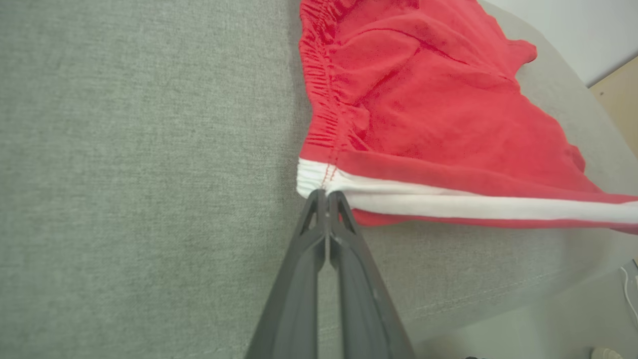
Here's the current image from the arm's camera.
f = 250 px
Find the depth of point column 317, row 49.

0.166 m

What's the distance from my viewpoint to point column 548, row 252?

0.203 m

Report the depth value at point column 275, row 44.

0.161 m

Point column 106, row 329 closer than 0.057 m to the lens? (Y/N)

N

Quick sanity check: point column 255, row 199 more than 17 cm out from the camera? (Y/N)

N

